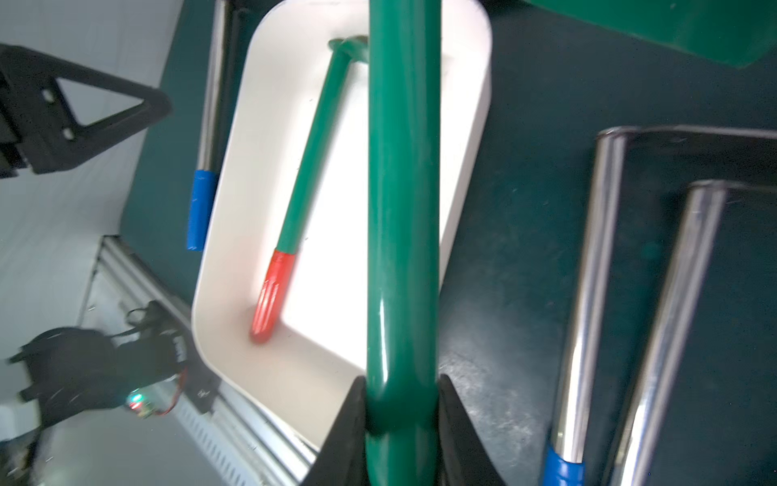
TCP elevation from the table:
185 millimetres.
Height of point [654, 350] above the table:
17 millimetres.
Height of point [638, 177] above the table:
0 millimetres.
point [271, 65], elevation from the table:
68 millimetres.
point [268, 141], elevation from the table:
45 millimetres.
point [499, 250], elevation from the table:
0 millimetres.
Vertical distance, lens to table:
276 millimetres.
